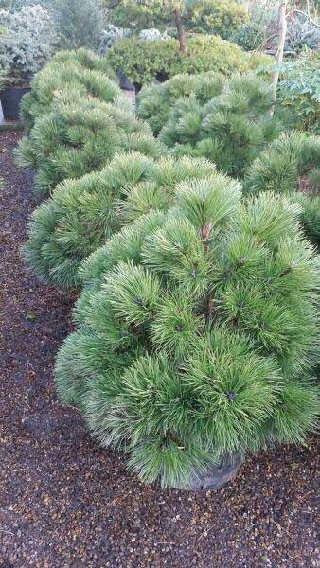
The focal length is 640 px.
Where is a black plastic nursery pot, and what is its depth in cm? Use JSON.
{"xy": [215, 473], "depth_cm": 235.7}
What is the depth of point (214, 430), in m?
1.961
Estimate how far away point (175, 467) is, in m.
1.993
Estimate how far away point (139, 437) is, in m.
2.001
